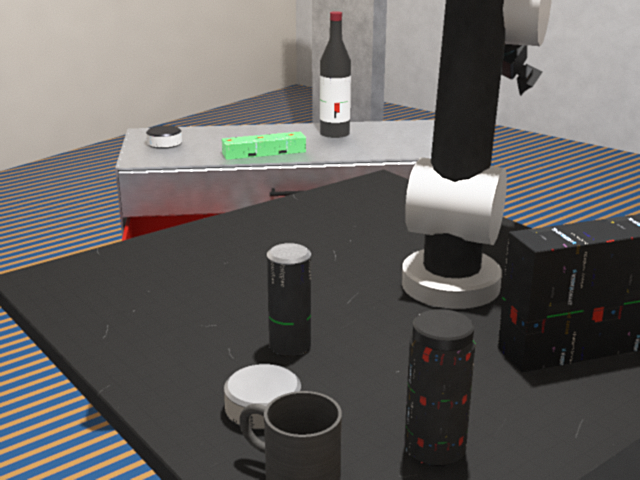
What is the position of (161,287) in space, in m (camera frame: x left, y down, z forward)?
(0.228, 0.068, 1.252)

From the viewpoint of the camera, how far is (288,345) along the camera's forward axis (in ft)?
3.513

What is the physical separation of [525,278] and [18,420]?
1.476m

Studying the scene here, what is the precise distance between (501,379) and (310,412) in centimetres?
27.3

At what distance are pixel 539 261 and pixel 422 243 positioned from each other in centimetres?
41.3

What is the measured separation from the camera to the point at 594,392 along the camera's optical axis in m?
1.013

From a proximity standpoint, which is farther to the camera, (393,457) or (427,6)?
(427,6)

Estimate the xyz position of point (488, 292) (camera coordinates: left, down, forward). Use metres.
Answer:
(-0.231, 0.072, 1.195)

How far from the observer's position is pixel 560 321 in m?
1.037

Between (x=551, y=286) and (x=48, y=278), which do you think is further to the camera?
(x=48, y=278)

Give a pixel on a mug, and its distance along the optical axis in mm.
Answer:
(298,449), 815 mm

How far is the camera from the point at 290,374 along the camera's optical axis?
0.982 metres

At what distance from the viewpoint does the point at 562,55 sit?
3.982m

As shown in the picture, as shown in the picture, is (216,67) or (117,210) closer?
(117,210)

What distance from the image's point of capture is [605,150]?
394.5 centimetres

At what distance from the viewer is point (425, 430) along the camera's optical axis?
87.0 cm

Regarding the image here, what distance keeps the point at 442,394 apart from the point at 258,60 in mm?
4080

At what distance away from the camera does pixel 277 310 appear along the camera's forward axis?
105.5 centimetres
